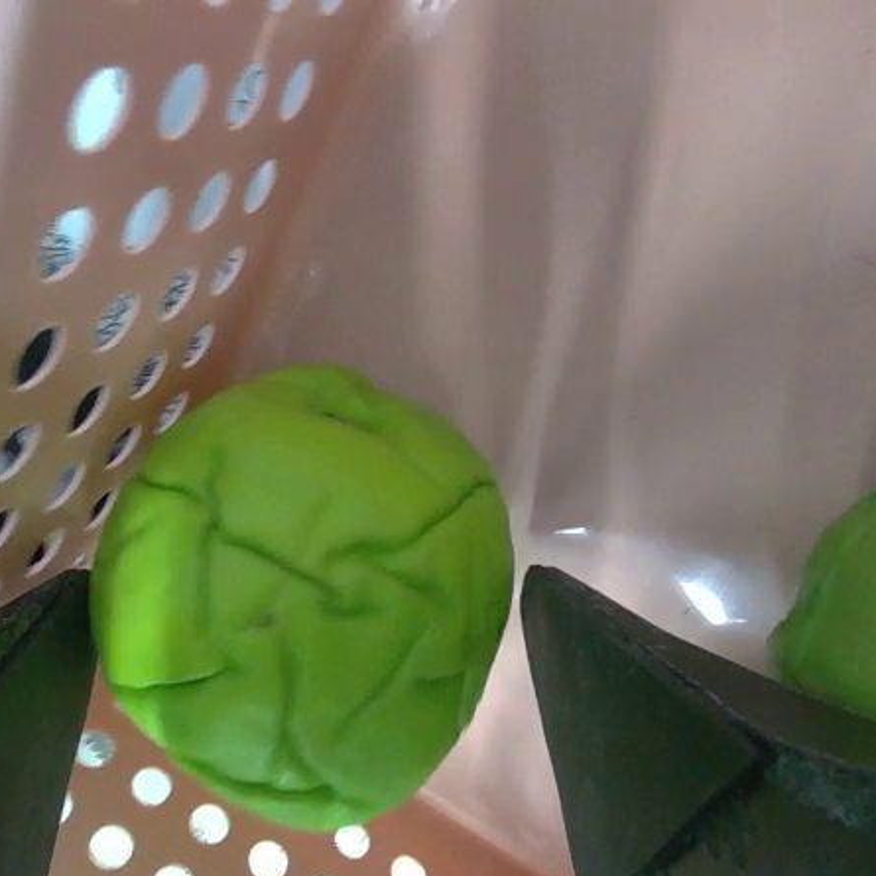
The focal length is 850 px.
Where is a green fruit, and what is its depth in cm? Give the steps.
Position in the image: (304, 565)
Edge pixels: (203, 783), (400, 399)
Size in the image = √((400 − 203)² + (783 − 399)²) = 432 px
Actual size ≈ 6.4 cm
Depth = focal length × actual size / size in the image = 850 × 6.4 / 432 = 12.6 cm
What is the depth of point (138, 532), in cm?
12.2
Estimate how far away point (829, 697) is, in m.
0.10
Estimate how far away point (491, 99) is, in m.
0.13
